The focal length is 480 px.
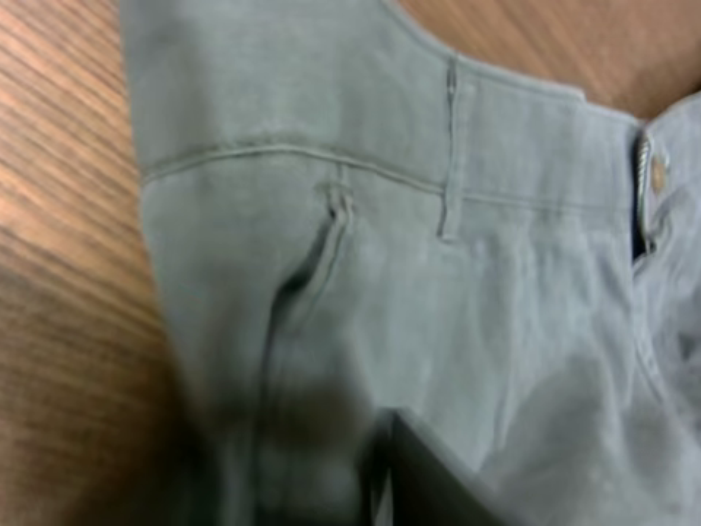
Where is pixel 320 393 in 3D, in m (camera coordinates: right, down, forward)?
(-0.007, 0.032, 0.114)

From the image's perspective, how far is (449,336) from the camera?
148 millimetres

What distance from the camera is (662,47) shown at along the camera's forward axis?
0.781 ft

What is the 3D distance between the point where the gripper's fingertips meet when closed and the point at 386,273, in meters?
0.052

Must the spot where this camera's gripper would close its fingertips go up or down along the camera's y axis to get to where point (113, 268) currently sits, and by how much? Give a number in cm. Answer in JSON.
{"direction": "up", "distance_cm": 3.3}

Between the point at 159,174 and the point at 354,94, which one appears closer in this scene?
the point at 159,174

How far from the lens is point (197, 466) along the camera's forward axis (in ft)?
0.221

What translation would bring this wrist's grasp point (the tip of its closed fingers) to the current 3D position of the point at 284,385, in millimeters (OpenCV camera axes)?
(-6, -5, 15)

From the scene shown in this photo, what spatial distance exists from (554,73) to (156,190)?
15.5 centimetres

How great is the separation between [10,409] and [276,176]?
0.070 m

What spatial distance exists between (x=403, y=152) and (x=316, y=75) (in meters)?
0.034

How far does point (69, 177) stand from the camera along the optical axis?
0.083m

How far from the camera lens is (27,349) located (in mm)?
80

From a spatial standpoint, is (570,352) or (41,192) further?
(570,352)

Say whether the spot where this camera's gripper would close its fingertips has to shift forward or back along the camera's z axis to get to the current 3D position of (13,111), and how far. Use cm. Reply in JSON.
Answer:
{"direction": "back", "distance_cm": 1.7}

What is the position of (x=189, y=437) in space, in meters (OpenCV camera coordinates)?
(-0.035, 0.038, 0.099)

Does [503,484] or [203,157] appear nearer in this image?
[203,157]

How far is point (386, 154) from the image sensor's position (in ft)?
0.428

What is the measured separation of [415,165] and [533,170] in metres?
0.056

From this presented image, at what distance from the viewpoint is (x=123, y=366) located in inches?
3.56

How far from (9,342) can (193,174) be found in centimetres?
4.7

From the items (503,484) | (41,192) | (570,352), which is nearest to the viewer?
(41,192)

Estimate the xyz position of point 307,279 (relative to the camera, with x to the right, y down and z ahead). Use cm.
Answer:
(-1.1, 0.4, 11.6)

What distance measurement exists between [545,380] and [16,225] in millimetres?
173

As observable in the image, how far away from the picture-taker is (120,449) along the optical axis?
0.090 meters

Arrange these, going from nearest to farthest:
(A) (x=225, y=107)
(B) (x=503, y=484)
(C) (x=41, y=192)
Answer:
(C) (x=41, y=192), (A) (x=225, y=107), (B) (x=503, y=484)

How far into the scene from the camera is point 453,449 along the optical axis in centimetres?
14.9
